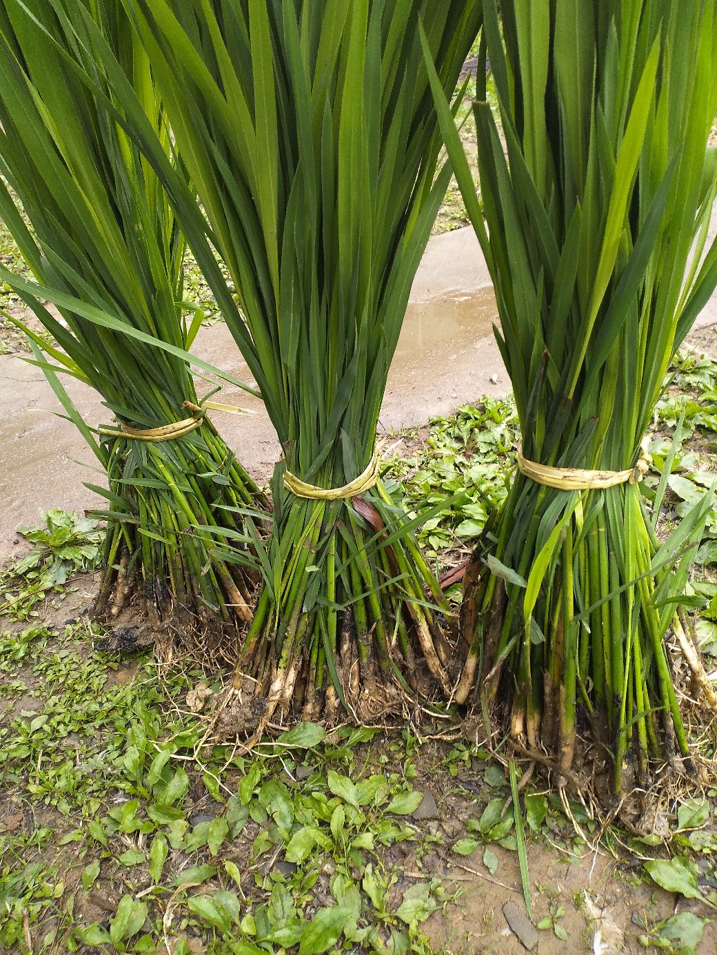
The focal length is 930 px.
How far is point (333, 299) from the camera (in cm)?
64.3
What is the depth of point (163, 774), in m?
0.75
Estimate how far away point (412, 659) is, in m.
0.74
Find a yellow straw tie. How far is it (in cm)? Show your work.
Position in the image: (172, 426)
Opposite edges: (101, 433), (252, 413)
Apparent size = sqrt((252 - 101)^2 + (433 - 413)^2) = 152 px
Physical size ≈ 13.0 cm
Depth = focal length * physical size / apparent size = 930 * 13.0 / 152 = 79.5 cm
